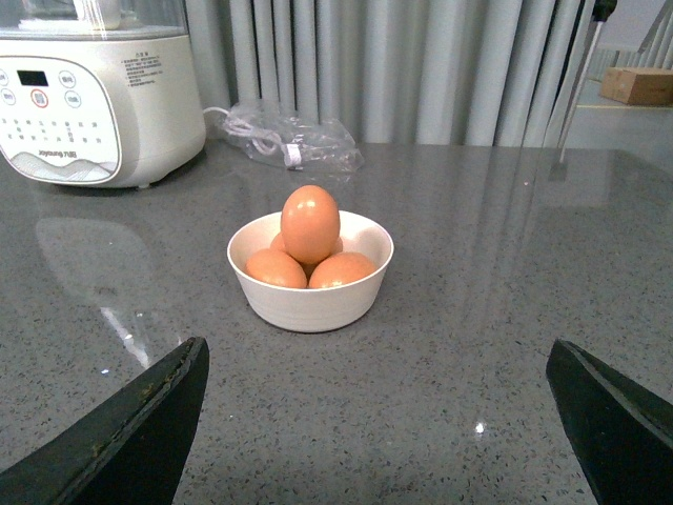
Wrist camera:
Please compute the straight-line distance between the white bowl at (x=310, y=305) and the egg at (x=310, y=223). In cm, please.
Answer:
About 5.6cm apart.
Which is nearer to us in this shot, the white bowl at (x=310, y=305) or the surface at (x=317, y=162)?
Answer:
The white bowl at (x=310, y=305), it seems.
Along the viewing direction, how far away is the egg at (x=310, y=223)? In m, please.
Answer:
Maybe 0.285m.
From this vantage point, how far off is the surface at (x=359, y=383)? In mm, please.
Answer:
I'd say 256mm.
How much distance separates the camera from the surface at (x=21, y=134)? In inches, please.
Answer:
It's 18.0in away.
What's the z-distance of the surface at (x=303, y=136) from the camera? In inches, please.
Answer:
Approximately 23.7in.
